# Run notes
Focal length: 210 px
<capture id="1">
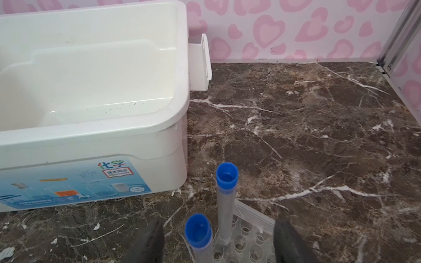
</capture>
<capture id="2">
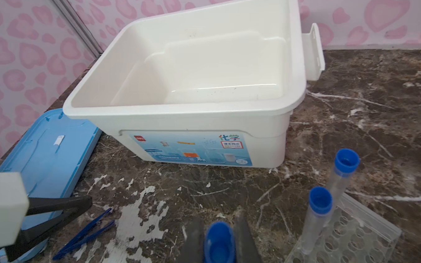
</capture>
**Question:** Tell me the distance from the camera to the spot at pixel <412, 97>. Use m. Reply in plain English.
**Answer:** The depth is 0.338 m.

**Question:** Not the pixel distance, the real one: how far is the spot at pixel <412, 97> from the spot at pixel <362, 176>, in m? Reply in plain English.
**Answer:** About 0.171 m, straight-line.

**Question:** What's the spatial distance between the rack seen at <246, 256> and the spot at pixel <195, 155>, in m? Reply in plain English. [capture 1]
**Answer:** ~0.152 m

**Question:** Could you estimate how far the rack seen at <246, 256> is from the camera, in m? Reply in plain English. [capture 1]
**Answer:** It's about 0.258 m away.

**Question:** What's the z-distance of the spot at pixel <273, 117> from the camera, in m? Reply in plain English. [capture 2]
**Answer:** Somewhere near 0.221 m.

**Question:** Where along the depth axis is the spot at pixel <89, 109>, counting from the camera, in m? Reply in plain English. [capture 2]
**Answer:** Roughly 0.278 m.

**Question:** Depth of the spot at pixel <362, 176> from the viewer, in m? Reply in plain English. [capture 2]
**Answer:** Looks like 0.299 m.

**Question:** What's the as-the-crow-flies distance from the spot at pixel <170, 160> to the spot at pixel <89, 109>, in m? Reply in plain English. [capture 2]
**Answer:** Best guess: 0.162 m.

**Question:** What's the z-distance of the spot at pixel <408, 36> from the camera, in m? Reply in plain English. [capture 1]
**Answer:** Somewhere near 0.423 m.

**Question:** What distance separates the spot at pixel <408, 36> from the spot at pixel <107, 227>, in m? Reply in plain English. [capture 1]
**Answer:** They're about 0.658 m apart.

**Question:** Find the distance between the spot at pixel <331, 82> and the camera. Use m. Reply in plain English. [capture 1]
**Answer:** It's roughly 0.430 m from the lens.

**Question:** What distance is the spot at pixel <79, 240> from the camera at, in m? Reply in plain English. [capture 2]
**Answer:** About 0.374 m.

